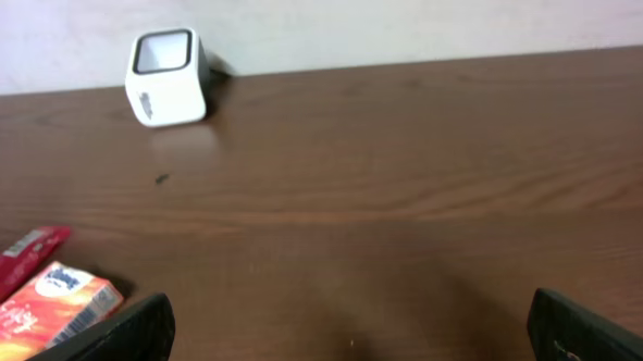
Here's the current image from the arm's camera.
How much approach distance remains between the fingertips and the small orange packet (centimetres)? 10.4 cm
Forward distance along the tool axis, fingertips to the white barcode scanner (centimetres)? 36.8 cm
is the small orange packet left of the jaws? yes
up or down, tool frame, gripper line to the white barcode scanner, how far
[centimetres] up: 2.5 cm
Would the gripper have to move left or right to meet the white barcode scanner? left
